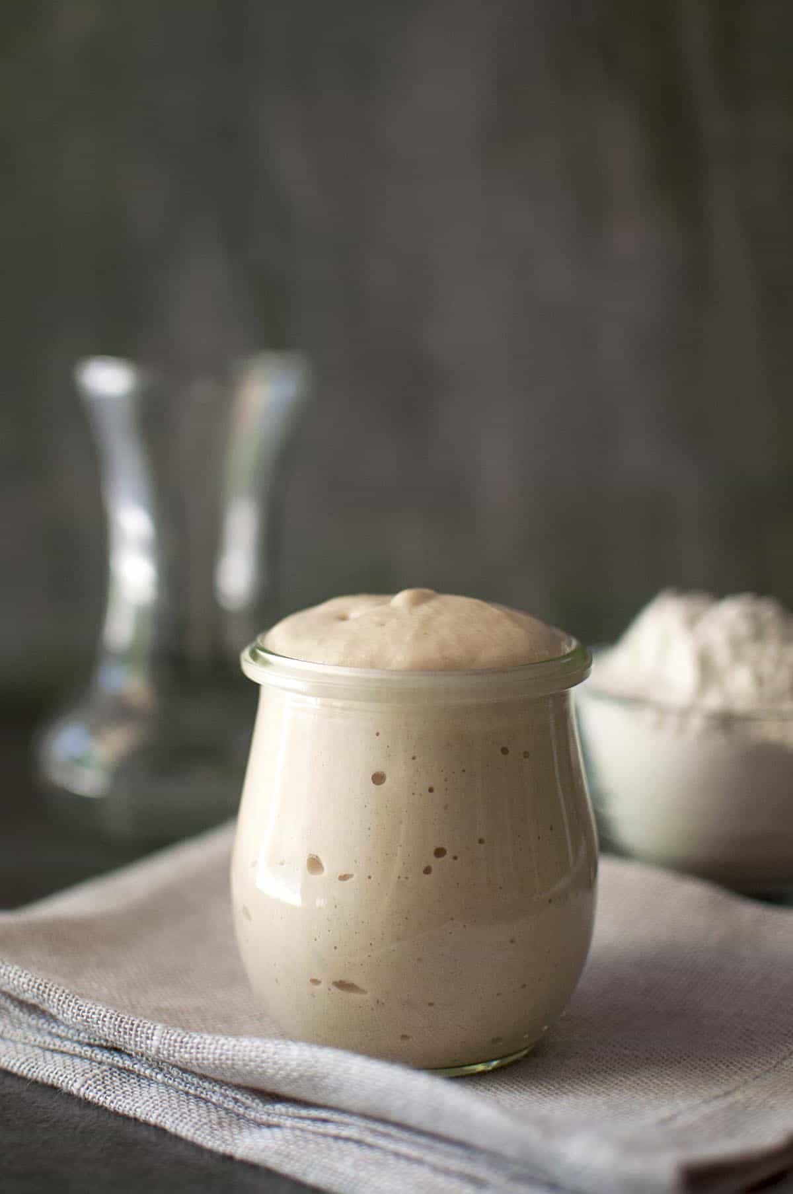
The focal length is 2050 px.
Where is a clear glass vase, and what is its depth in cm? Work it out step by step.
Pixel: (149, 637)
Opposite edges: (135, 837), (250, 361)
Size in the image = sqrt((250 - 135)^2 + (837 - 361)^2) = 490 px
Physical size: about 15.2 cm
Distance from the camera = focal length * physical size / size in the image = 2050 * 15.2 / 490 = 63.6 cm
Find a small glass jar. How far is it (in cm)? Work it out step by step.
Pixel: (415, 856)
Opposite edges: (404, 674), (429, 1068)
Size in the image = sqrt((429 - 404)^2 + (1068 - 674)^2) = 395 px
Physical size: about 7.6 cm
Distance from the camera = focal length * physical size / size in the image = 2050 * 7.6 / 395 = 39.4 cm
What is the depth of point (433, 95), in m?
0.779
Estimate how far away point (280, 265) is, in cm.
80.5
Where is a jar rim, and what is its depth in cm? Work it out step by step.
Pixel: (417, 678)
Opposite edges: (245, 674), (587, 676)
Size in the image = sqrt((587 - 245)^2 + (676 - 674)^2) = 342 px
Physical size: about 6.5 cm
Distance from the camera = focal length * physical size / size in the image = 2050 * 6.5 / 342 = 39.0 cm
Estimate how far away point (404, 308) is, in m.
0.803
